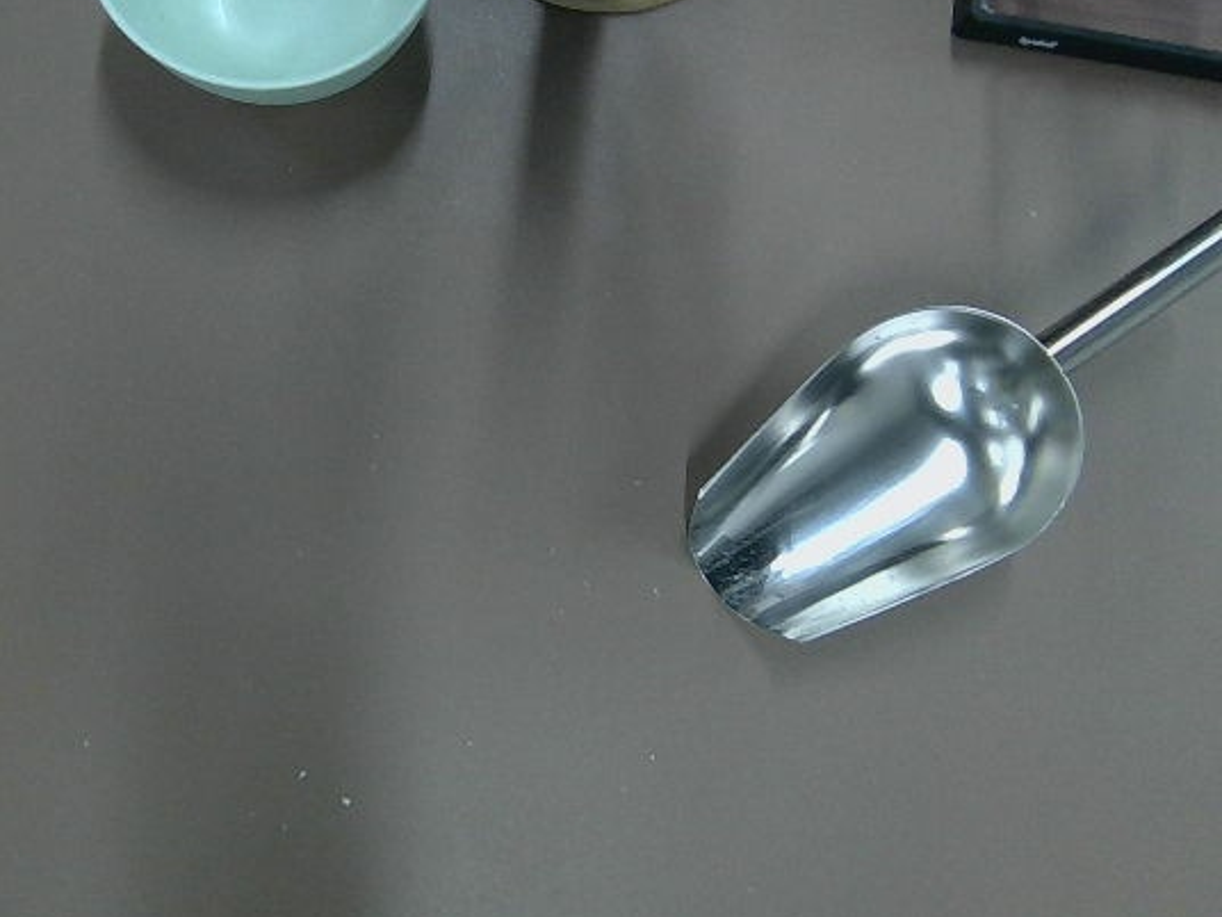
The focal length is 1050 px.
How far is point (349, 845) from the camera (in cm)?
39.7
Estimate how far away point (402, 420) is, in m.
0.420
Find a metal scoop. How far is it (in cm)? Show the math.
Location: (919, 459)
Edge pixels: (924, 311), (1026, 540)
Apparent size = √((1026 − 924)² + (540 − 311)²) = 251 px
True size ≈ 9.3 cm
Depth = focal length × true size ÷ apparent size = 1050 × 9.3 ÷ 251 = 38.9 cm
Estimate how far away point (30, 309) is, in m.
0.419
